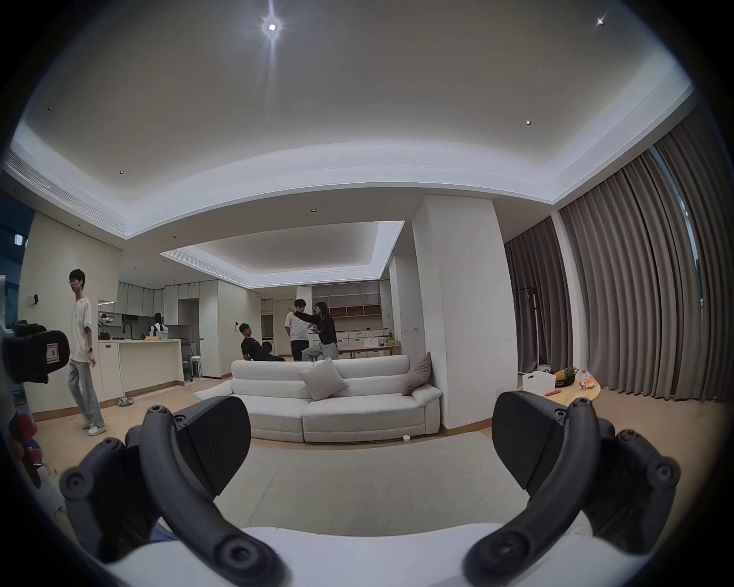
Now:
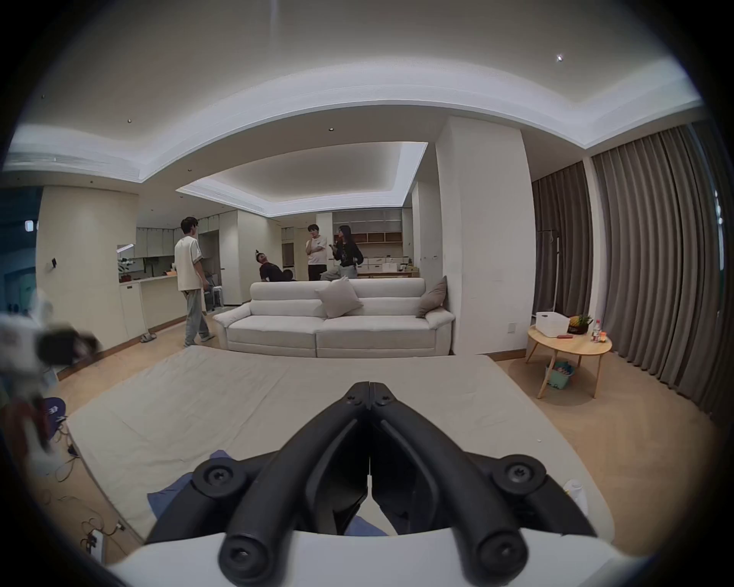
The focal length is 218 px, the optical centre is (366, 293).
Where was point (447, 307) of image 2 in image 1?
[434, 383]
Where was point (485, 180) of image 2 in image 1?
[462, 256]
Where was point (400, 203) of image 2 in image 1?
[378, 276]
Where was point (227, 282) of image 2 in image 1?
[206, 353]
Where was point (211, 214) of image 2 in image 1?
[192, 280]
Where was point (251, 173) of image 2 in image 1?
[234, 245]
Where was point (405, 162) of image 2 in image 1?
[382, 236]
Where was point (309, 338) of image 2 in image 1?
[296, 422]
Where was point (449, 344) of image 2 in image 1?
[438, 418]
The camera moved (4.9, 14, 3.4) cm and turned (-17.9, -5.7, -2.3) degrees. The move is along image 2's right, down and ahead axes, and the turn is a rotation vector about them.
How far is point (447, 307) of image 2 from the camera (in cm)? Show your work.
Match in image 1: (434, 383)
Lens distortion: too large to triangulate
Estimated depth ≈ 215.1 cm
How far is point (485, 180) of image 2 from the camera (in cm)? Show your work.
Match in image 1: (462, 256)
Lens distortion: too large to triangulate
Estimated depth ≈ 157.2 cm
